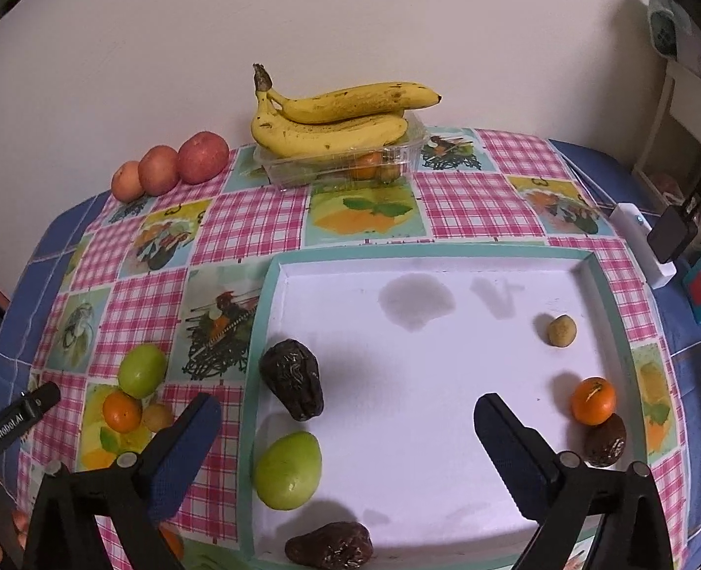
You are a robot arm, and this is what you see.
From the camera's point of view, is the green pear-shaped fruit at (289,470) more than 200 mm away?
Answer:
no
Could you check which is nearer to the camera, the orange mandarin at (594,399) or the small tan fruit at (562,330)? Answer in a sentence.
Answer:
Checking the orange mandarin at (594,399) against the small tan fruit at (562,330), the one with less depth is the orange mandarin.
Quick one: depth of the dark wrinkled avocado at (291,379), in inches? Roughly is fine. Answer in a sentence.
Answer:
In camera coordinates, the dark wrinkled avocado at (291,379) has a depth of 7 in.
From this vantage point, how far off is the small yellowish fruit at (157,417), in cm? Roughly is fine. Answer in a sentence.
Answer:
The z-distance from the camera to the small yellowish fruit at (157,417) is 18 cm.
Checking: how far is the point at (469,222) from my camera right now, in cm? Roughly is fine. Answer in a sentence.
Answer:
The camera is separated from the point at (469,222) by 27 cm.
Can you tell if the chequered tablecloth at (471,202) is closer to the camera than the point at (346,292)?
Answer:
no
